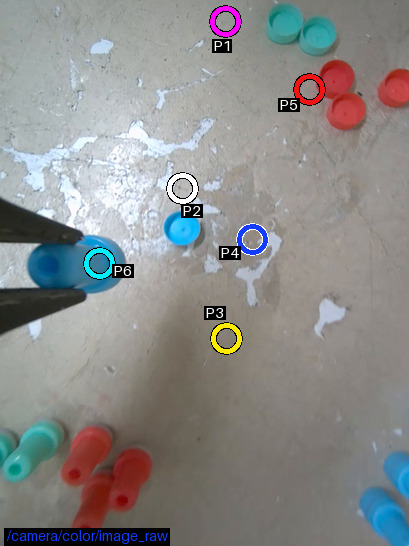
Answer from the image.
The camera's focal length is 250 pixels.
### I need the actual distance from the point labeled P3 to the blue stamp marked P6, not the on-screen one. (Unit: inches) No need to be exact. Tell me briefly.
I'd say 5in.

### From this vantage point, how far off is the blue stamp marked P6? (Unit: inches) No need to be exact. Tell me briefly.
4in.

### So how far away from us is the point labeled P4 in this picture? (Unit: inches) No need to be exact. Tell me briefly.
About 8in.

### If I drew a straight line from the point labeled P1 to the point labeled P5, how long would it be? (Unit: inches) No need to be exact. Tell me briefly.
The distance is about 3in.

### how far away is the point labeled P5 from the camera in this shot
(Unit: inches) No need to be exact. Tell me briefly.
Roughly 8in.

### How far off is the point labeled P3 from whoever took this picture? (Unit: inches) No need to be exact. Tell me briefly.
Approximately 8in.

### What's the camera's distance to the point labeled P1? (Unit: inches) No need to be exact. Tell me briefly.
Approximately 7in.

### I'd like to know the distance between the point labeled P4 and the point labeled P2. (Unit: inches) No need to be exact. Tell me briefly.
About 3in apart.

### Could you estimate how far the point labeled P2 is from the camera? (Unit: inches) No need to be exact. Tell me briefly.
Depth: 8in.

